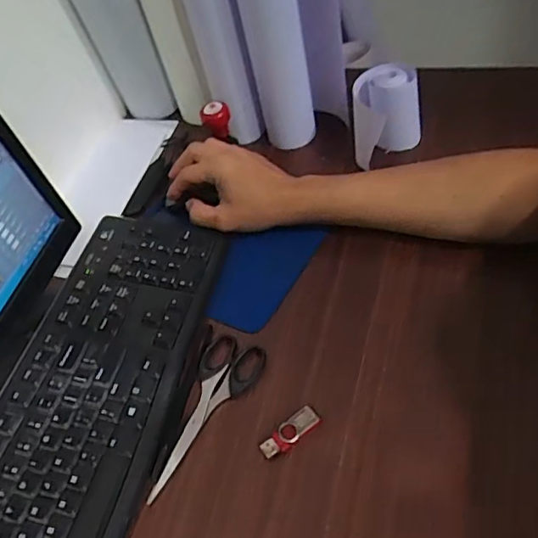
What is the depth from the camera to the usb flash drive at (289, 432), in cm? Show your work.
Edges: (263, 456), (315, 410)
Physical size across the view: about 5.5 cm
Size in the image = sqrt((315 - 263)^2 + (456 - 410)^2) = 69 px
Focal length: about 550 px
Depth = focal length * physical size / size in the image = 550 * 5.5 / 69 = 43.8 cm
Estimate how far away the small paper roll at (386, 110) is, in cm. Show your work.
Edges: (364, 72), (369, 169)
Physical size across the view: about 10.9 cm
Size in the image = sqrt((369 - 364)^2 + (169 - 72)^2) = 97 px
Depth = focal length * physical size / size in the image = 550 * 10.9 / 97 = 61.8 cm
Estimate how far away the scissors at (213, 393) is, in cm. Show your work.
Edges: (216, 339), (152, 503)
Physical size across the view: about 15.1 cm
Size in the image = sqrt((216 - 152)^2 + (503 - 339)^2) = 176 px
Depth = focal length * physical size / size in the image = 550 * 15.1 / 176 = 47.2 cm
